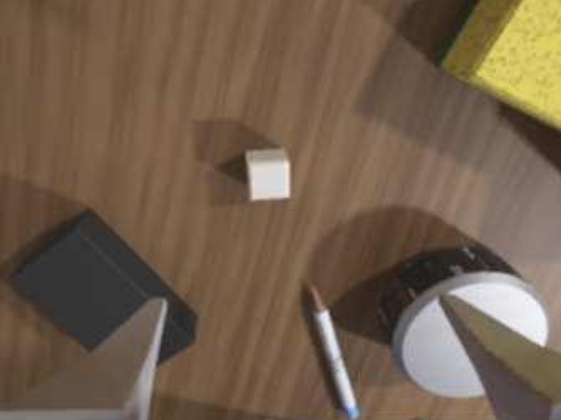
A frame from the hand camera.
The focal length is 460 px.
- Estimate how far from the lens the pen located at (334, 357) is.
- 29.3cm
- depth of the can located at (427, 328)
- 25.5cm
- What's the depth to the block located at (267, 174)?
- 22.4cm
- Say the depth of the surface at (523, 332).
- 26.1cm
- What's the depth of the surface at (380, 318) in this frame?
- 28.1cm
- Measure how far the block located at (267, 174) and the can located at (427, 328) are from each other.
- 12.0cm
- Checking: how far is the surface at (138, 133) from my camera right now?
- 22.9cm
- Find the distance between the surface at (74, 251) and the camera.
- 22.6cm
